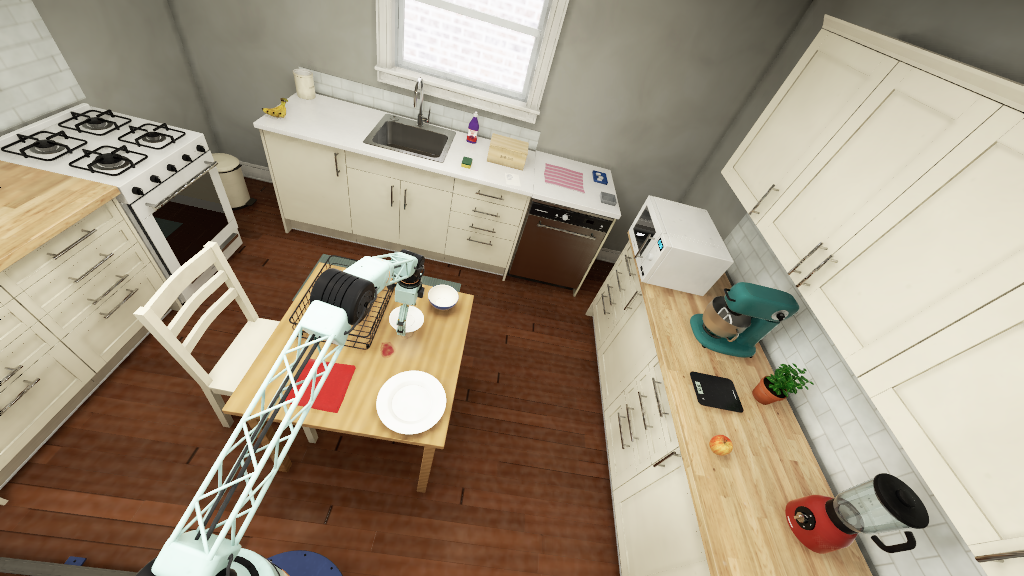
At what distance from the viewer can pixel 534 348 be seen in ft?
9.066

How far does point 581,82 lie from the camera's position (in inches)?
102.04

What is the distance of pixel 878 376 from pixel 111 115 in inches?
144.44

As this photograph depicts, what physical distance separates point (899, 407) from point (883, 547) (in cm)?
43.7

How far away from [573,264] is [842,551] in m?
2.108

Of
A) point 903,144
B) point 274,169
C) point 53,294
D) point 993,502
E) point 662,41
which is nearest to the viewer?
point 993,502

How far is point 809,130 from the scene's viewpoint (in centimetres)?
161.6

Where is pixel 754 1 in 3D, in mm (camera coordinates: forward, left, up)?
(2215, -1449, 1712)

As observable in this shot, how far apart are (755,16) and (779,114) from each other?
3.099 ft

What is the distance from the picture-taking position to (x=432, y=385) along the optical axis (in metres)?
1.546

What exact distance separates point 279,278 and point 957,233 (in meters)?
3.335

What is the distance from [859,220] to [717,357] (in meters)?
0.823

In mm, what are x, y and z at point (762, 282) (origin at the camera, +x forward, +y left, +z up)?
(2103, -1421, 31)

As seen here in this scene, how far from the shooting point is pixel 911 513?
1077 millimetres

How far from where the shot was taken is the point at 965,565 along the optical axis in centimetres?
110.5

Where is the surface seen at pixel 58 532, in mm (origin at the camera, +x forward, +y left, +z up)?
(1545, 1890, -1019)

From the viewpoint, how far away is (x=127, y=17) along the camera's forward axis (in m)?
2.207

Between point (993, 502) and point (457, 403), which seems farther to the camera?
point (457, 403)

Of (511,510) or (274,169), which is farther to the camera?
(274,169)

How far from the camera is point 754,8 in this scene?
2238 millimetres

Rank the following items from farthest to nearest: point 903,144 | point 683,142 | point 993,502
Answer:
point 683,142, point 903,144, point 993,502

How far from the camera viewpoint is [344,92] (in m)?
2.748

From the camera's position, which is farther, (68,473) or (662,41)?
(662,41)
